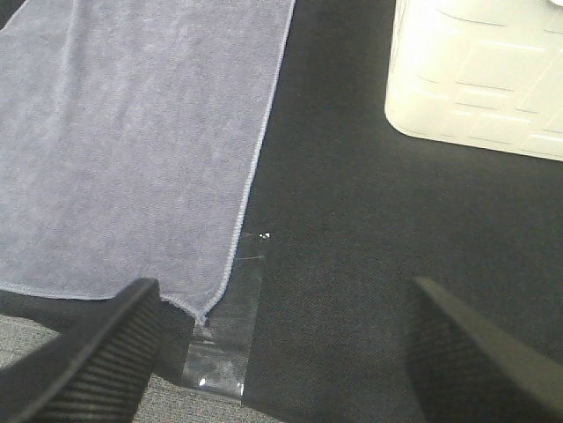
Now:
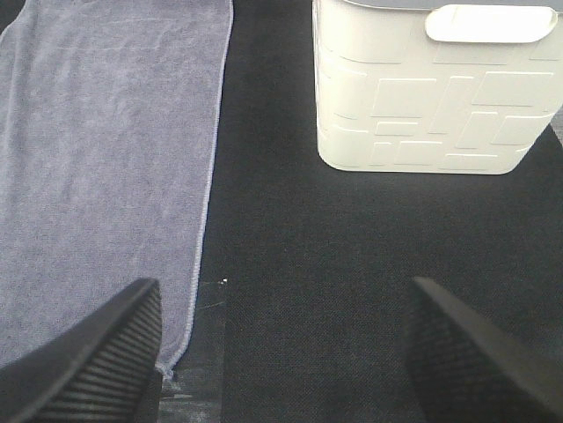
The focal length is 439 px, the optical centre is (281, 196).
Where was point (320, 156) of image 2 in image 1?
[386, 116]
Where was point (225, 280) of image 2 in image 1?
[267, 234]
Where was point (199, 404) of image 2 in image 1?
[227, 353]
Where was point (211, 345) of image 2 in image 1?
[246, 298]
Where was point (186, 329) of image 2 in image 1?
[223, 278]
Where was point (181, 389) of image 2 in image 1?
[211, 336]
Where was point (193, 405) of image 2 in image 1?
[221, 354]
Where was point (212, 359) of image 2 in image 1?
[245, 312]
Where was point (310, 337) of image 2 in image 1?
[347, 308]
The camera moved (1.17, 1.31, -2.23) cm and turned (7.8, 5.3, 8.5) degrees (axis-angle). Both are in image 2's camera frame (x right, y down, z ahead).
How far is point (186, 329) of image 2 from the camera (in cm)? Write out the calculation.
Match in image 1: (223, 278)
Lens distortion: small
Corrected for the turn = (223, 278) rotated by (-7.8, -5.3, -8.5) degrees = (196, 355)
Shift in y = 355 - 329 = 26 px
Pixels from centre = 355 - 196 = 159 px
Depth = (focal length * move down - pixels from centre * move ahead) / shift = (439 * 1.31 - 159 * (-2.23)) / 26 = (575.09 - (-354.57)) / 26 = 929.66 / 26 = 35.8 cm
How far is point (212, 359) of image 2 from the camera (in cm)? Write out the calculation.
Match in image 1: (245, 312)
Lens distortion: small
Corrected for the turn = (245, 312) rotated by (-7.8, -5.3, -8.5) degrees = (224, 388)
Shift in y = 388 - 359 = 29 px
Pixels from centre = 388 - 196 = 192 px
Depth = (focal length * move down - pixels from centre * move ahead) / shift = (439 * 1.31 - 192 * (-2.23)) / 29 = (575.09 - (-428.16)) / 29 = 1003.25 / 29 = 34.6 cm
